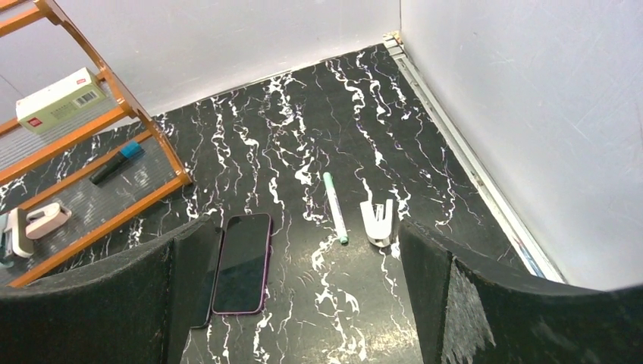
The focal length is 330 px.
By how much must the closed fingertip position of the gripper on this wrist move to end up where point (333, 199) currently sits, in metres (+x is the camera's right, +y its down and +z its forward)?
(0.024, 0.004, 0.344)

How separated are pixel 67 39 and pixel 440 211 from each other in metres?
0.72

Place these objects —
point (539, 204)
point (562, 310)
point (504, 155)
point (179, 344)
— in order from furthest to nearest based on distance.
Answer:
point (504, 155), point (539, 204), point (179, 344), point (562, 310)

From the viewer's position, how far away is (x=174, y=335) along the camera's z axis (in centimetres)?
10.8

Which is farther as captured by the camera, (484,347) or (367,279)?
(367,279)

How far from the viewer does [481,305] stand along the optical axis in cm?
7.5

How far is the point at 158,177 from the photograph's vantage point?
603mm

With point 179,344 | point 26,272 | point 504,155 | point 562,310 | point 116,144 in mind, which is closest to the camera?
point 562,310

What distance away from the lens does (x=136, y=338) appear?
8.6 cm

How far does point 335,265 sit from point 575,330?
15.82 inches

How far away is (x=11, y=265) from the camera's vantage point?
0.53 metres

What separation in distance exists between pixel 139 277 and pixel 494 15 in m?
0.45

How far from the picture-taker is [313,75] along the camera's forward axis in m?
0.69

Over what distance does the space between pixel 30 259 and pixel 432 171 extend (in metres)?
0.68

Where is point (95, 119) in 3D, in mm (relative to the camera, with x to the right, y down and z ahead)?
(-329, -96, 471)

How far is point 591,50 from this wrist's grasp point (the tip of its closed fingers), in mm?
298

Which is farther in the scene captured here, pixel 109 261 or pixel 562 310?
pixel 109 261

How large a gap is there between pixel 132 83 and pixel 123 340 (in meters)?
0.74

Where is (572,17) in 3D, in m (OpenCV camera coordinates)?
(0.218, -0.147, 0.283)

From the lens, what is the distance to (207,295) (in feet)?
1.46

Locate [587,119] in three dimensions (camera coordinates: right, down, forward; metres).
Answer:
(0.243, -0.060, 0.297)

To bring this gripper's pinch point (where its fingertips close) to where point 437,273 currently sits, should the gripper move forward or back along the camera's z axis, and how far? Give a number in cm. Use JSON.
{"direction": "back", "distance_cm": 4.8}

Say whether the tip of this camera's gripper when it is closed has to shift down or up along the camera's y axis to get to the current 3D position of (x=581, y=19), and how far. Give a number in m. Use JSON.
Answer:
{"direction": "up", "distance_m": 0.159}

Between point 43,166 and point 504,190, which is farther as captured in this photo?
point 43,166

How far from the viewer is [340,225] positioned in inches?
18.40

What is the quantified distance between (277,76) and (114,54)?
31.9 cm

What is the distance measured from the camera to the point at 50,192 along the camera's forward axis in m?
0.60
